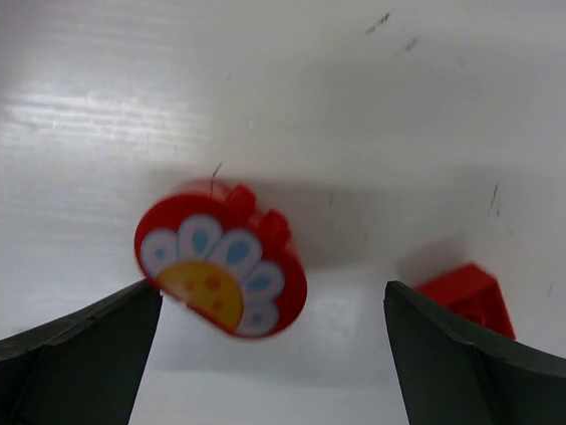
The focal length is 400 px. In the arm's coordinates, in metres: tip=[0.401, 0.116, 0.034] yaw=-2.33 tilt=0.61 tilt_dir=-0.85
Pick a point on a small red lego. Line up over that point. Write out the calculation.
Small red lego: at (220, 253)
Spot straight below the gripper: (270, 288)
Offset right in the image ≈ -0.016 m
Offset up in the image ≈ 0.019 m
Image right, in the arm's axes = (cos(yaw), sin(yaw)) = (cos(-2.33), sin(-2.33)) = (-0.688, -0.725)
Image up, in the arm's axes = (-sin(yaw), cos(yaw)) = (0.725, -0.688)
Move = offset right * image right + offset up * image up = -0.016 * (-0.688, -0.725) + 0.019 * (0.725, -0.688) = (0.025, -0.001) m
Target = tip + move = (0.401, 0.116) + (0.025, -0.001) = (0.426, 0.115) m
Length of the move = sqrt(0.025^2 + (-0.001)^2) = 0.025 m
Lined up before the move (within 0.02 m)? 0.025 >= 0.02, so no
